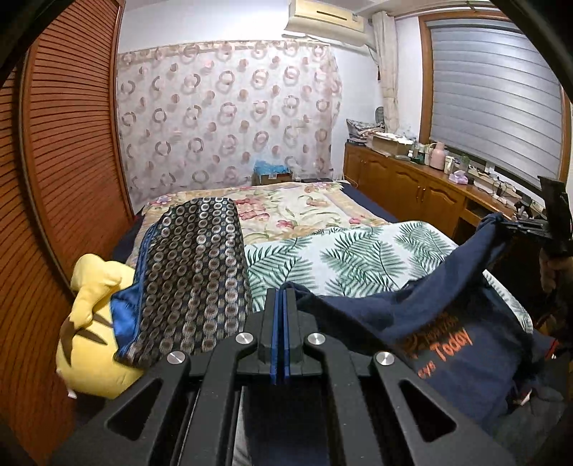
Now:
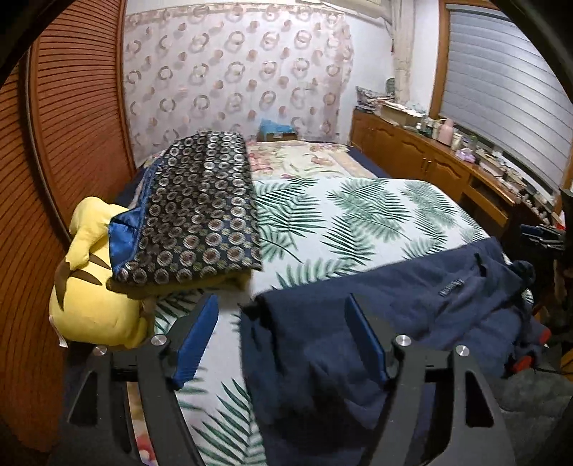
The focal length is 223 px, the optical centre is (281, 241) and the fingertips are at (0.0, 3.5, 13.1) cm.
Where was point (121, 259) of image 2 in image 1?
[125, 340]
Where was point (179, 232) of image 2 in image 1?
[178, 317]
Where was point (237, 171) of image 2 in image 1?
[229, 247]
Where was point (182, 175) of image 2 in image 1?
[176, 249]
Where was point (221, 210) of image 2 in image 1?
[215, 293]
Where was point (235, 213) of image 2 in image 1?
[229, 297]
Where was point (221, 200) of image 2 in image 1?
[214, 283]
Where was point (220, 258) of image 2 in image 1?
[217, 346]
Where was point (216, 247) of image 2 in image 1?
[213, 335]
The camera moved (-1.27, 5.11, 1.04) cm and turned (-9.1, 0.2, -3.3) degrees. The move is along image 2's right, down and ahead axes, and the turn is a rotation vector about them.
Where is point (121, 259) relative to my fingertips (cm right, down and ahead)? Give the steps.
Same point in image 1: (125, 340)
Lens distortion: too large to triangulate
Depth ≈ 19.2 cm
Right of the camera ≈ -17.0 cm
Down from the camera ≈ 1.9 cm
From the fingertips = (right, down, depth) - fingertips = (-17.0, 1.9, 19.2) - (0.0, 3.5, 13.1) = (-17.0, -1.6, 6.1) cm
Between the fingers? no
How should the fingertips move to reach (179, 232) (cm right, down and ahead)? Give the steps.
Same point in image 1: (178, 317)
Lens distortion: too large to triangulate
Depth ≈ 21.3 cm
Right of the camera ≈ -10.5 cm
Down from the camera ≈ -1.0 cm
From the fingertips = (right, down, depth) - fingertips = (-10.5, -1.0, 21.3) - (0.0, 3.5, 13.1) = (-10.5, -4.5, 8.2) cm
Between the fingers? no
